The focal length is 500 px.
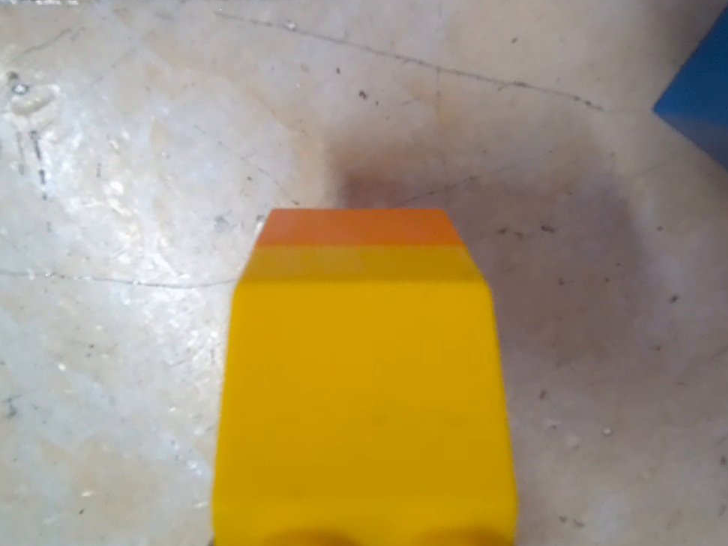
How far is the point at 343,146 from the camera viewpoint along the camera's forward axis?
98mm

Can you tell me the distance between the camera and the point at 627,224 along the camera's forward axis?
107mm

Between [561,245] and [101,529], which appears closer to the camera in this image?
[561,245]

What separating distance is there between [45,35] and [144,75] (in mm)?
19

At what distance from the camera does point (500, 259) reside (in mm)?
109

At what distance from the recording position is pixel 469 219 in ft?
0.344

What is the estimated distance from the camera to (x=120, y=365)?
0.115m

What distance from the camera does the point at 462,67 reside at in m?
0.094

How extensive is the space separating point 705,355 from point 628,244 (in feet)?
0.112

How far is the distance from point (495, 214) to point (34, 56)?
0.094 m

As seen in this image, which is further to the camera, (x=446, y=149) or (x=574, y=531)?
(x=574, y=531)

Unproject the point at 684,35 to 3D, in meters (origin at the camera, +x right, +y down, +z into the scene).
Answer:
(0.060, -0.042, 0.093)

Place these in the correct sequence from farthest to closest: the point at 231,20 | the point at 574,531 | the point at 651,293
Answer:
the point at 574,531
the point at 651,293
the point at 231,20

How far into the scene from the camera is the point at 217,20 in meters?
0.089

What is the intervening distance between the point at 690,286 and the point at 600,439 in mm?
40

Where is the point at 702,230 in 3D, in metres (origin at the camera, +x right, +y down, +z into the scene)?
(0.072, -0.009, 0.108)

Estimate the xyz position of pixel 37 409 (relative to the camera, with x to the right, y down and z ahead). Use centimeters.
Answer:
(-7.7, 2.9, 11.9)

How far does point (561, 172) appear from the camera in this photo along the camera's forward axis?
102mm

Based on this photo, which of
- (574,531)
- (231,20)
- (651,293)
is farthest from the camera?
(574,531)

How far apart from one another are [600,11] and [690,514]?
12.1 centimetres

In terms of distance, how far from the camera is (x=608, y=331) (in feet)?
0.381
